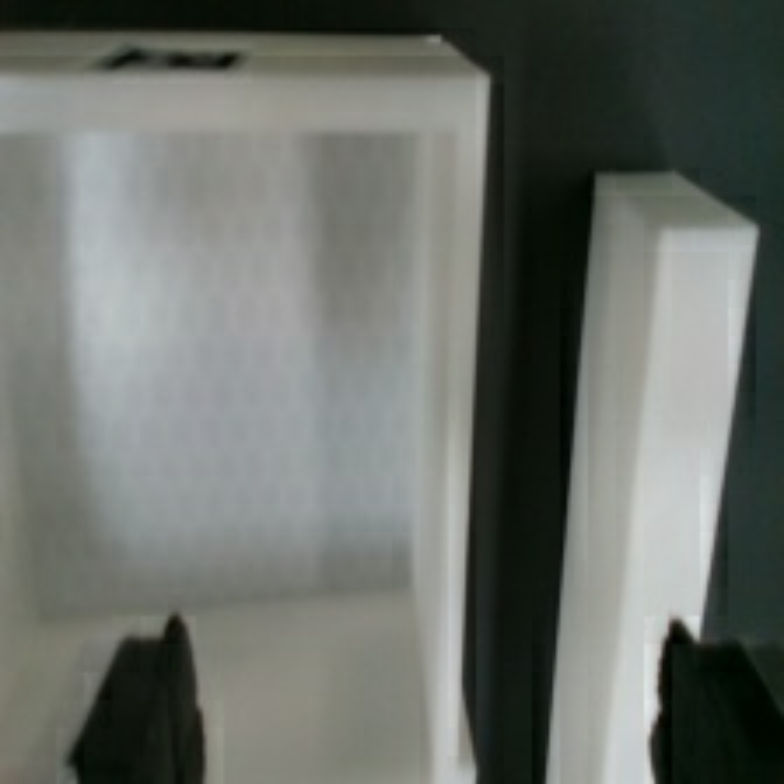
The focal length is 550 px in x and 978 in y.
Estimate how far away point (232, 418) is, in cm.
13.6
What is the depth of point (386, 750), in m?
0.119
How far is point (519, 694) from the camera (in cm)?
16.7
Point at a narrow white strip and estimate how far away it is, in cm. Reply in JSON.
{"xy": [666, 456], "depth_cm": 11.9}
